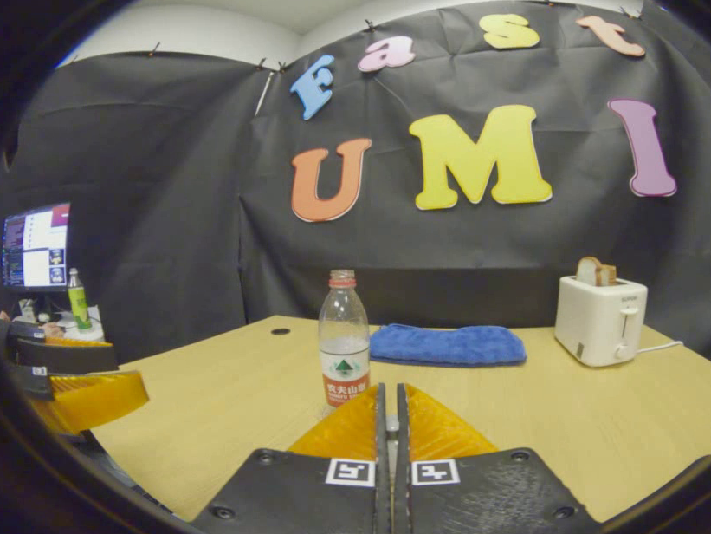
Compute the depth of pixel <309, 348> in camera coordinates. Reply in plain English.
Along the camera's viewing axis, pixel <309, 348> is 61.5 cm out.
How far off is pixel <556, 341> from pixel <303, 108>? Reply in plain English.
Measured in 3D, the distance from pixel <303, 108> to pixel <556, 341> is 125.7 cm.
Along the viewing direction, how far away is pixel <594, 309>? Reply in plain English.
The z-distance from the camera to pixel <594, 309> is 33.2 cm.
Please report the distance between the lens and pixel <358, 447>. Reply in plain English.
The picture puts pixel <358, 447> at a depth of 8.5 cm.
